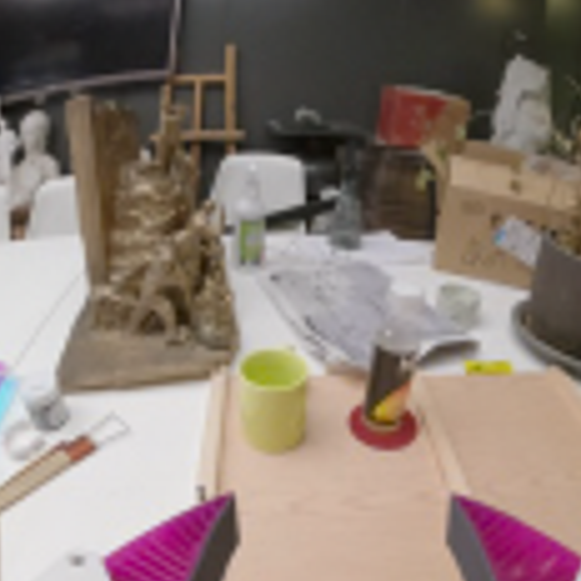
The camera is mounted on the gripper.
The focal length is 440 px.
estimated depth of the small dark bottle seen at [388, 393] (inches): 19.0
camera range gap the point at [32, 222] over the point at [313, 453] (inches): 38.0
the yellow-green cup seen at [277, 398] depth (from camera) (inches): 17.5
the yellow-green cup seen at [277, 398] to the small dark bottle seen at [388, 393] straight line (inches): 5.2
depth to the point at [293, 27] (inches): 84.6
